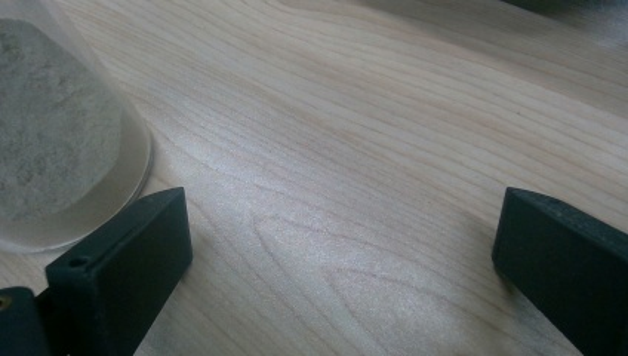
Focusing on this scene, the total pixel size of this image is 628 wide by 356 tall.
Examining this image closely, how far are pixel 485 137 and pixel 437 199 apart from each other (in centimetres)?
3.0

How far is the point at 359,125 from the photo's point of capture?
108 mm

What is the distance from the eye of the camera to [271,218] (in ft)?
0.304

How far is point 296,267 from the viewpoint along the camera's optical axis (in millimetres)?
86

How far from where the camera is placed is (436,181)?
98 millimetres

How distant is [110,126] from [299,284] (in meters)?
0.064

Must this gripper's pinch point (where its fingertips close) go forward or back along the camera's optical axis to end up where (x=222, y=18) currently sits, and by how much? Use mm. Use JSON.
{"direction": "forward", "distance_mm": 21}

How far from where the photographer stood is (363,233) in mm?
90

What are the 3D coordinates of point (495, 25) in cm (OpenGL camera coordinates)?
(7.5, 6.2, -13.1)

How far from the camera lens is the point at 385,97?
11.3 cm

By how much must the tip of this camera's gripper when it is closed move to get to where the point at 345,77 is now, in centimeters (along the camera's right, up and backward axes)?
(0.3, 4.3, -0.5)

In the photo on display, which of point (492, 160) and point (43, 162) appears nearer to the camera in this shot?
point (43, 162)

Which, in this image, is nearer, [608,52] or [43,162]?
[43,162]

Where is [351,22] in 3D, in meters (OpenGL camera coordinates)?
(0.016, 0.064, -0.132)

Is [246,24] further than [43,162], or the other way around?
[246,24]

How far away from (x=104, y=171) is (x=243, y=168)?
0.037 m

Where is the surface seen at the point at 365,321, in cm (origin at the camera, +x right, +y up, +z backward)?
(1.3, -3.6, -8.0)

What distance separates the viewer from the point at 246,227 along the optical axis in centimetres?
9.2

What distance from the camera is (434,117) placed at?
0.358 ft

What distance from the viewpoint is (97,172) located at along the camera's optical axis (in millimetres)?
81

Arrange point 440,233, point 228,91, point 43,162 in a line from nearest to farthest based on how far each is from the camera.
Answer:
point 43,162, point 440,233, point 228,91

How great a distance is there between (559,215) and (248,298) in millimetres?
72

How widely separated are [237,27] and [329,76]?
4.6cm

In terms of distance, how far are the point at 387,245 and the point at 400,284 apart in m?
0.011

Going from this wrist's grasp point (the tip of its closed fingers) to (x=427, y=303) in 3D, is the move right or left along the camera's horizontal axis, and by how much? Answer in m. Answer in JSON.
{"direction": "right", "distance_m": 0.020}

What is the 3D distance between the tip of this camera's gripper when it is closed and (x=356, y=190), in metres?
0.017

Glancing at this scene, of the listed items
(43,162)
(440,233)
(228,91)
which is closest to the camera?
(43,162)
